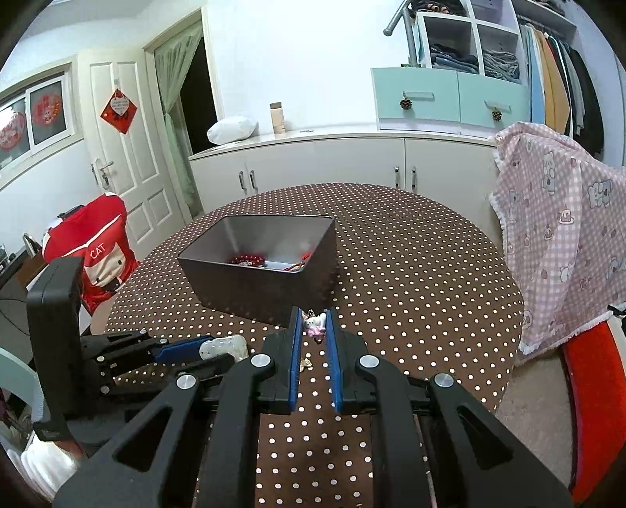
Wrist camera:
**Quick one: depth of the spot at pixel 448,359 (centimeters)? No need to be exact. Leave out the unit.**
16

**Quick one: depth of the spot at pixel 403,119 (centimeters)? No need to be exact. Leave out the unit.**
86

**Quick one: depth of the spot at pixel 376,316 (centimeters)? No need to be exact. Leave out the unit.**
21

